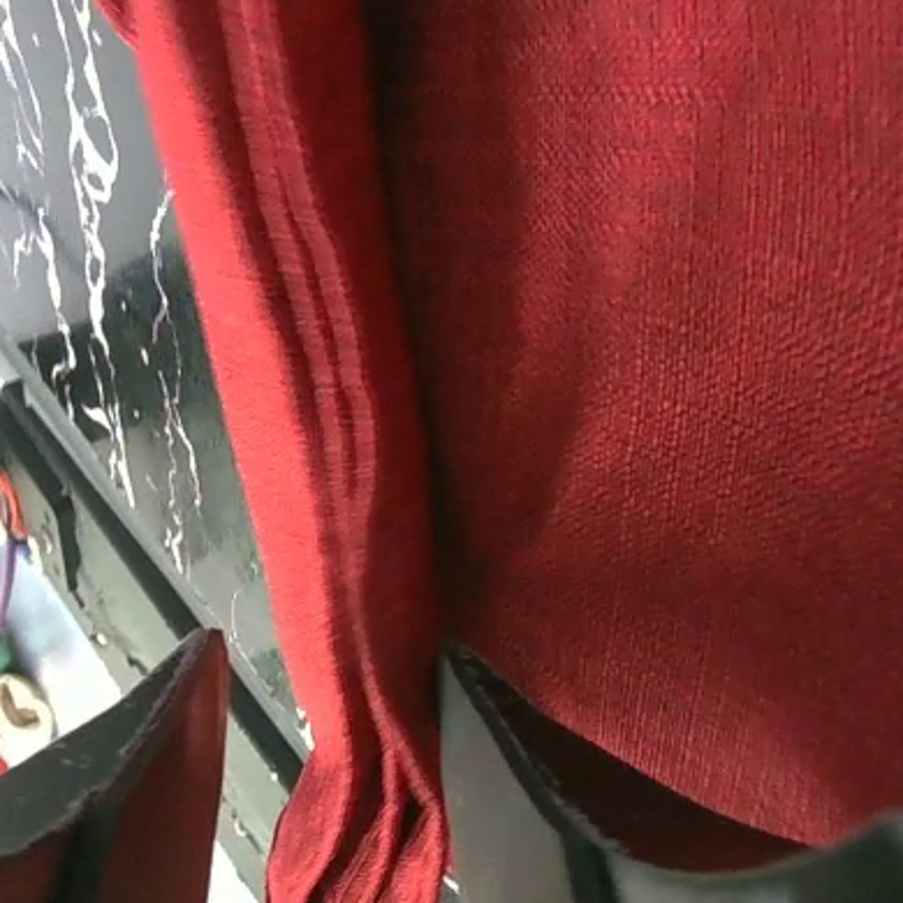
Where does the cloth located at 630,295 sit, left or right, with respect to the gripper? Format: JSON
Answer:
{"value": "right"}
